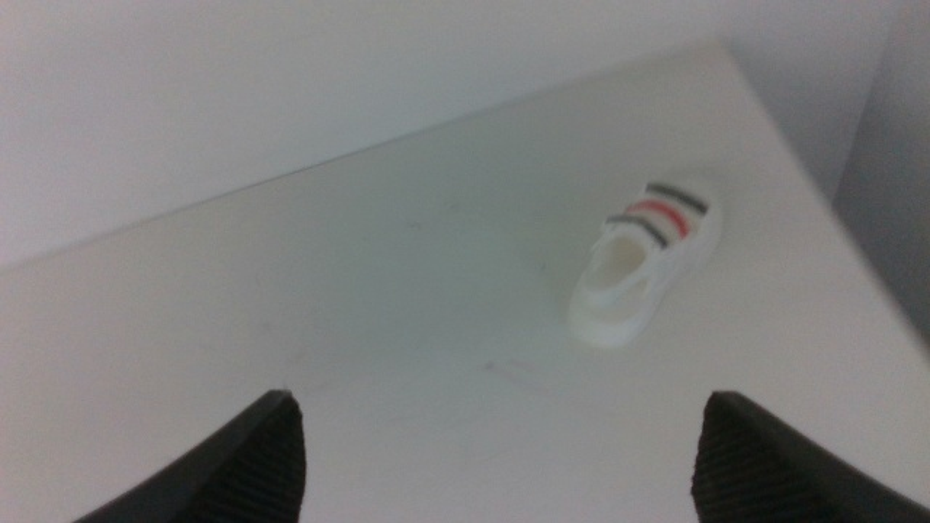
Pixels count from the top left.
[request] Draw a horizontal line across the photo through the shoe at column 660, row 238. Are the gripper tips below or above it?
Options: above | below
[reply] below
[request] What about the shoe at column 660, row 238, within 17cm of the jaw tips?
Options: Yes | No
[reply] No
